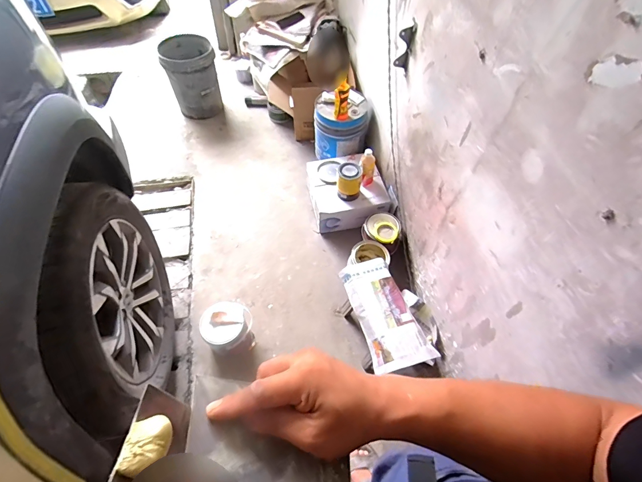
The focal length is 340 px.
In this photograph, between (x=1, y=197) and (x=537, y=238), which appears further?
(x=537, y=238)

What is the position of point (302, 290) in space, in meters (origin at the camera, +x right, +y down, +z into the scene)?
(-0.078, 0.215, 1.461)

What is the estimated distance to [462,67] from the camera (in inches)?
35.47

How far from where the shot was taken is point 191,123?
7.066ft

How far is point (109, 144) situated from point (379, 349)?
3.537 feet

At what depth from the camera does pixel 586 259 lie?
2.035 ft

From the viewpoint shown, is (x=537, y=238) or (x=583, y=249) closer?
(x=583, y=249)

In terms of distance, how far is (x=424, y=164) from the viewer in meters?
1.212

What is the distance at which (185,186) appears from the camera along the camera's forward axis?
1.810m

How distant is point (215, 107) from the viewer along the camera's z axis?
6.930ft

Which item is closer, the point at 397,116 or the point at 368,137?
the point at 397,116

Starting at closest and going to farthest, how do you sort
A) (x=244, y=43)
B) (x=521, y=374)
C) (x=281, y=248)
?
(x=521, y=374) < (x=281, y=248) < (x=244, y=43)

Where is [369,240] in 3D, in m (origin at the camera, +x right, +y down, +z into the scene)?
(0.209, -0.004, 1.454)

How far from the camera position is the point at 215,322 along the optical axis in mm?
1189

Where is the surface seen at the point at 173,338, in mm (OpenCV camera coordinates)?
(-571, 376, 1304)

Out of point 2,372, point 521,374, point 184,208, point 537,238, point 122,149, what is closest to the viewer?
point 2,372

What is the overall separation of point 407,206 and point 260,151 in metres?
1.020

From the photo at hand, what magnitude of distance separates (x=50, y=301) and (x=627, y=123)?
110.7 centimetres

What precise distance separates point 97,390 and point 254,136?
1.643m

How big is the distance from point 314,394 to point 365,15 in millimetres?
1773

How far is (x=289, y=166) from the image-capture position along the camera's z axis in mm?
1941

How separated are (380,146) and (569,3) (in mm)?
1086

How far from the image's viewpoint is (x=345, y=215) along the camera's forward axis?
154.7cm
